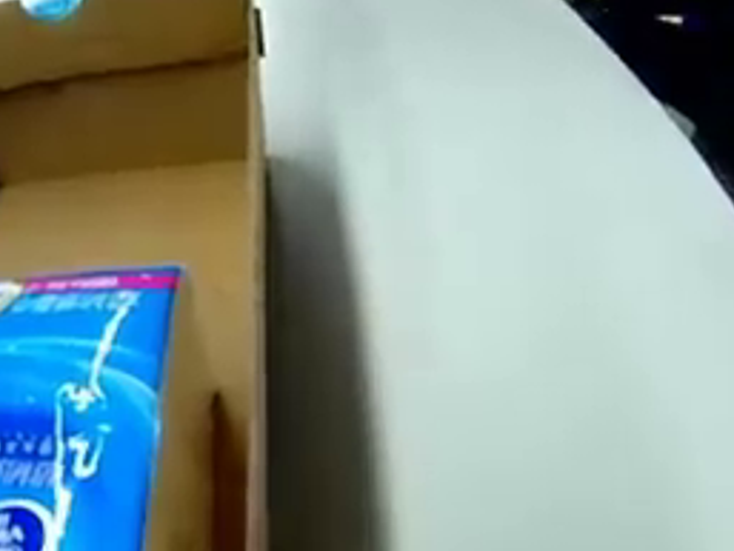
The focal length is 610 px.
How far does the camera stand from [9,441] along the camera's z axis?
9.2 centimetres

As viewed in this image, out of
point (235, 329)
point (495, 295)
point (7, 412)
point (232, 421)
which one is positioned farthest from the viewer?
point (495, 295)

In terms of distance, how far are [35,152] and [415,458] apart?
8.00 inches

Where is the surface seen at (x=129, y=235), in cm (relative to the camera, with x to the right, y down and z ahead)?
(-9.0, -1.7, 22.1)

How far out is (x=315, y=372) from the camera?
187 millimetres

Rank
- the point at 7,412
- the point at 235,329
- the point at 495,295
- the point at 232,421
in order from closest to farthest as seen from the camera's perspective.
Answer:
the point at 7,412
the point at 232,421
the point at 235,329
the point at 495,295

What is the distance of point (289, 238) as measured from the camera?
0.758ft

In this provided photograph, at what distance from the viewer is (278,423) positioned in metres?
0.17

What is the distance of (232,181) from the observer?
24.8 centimetres

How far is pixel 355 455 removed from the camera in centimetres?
16.8

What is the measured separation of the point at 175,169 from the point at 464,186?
125 millimetres

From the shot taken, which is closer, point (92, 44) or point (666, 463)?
point (666, 463)

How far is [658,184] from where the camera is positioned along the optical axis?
286mm

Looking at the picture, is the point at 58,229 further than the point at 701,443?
Yes

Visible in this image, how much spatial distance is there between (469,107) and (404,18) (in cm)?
13.6

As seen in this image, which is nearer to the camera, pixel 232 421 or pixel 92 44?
pixel 232 421

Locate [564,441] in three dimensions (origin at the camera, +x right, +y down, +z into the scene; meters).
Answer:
(0.063, 0.048, 0.176)

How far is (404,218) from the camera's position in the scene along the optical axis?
0.24 m

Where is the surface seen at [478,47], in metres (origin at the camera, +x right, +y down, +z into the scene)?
(0.079, -0.154, 0.382)

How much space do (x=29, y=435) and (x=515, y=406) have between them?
0.14 meters

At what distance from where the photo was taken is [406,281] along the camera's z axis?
0.22m

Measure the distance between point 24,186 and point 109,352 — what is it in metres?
0.18

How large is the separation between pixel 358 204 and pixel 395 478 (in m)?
0.12
